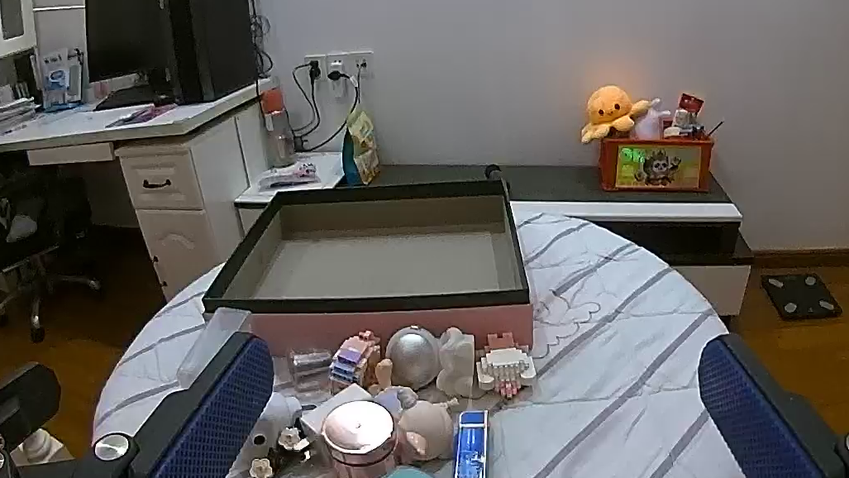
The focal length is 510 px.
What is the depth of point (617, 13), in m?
1.47
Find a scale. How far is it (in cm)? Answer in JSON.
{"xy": [799, 295], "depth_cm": 152.1}
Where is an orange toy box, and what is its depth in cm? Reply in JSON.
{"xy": [659, 161], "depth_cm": 141.1}
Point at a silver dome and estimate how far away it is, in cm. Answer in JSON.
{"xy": [415, 356], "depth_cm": 36.6}
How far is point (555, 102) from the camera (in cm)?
159.9
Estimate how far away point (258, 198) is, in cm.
142.4
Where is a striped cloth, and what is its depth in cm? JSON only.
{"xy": [601, 455], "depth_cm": 30.2}
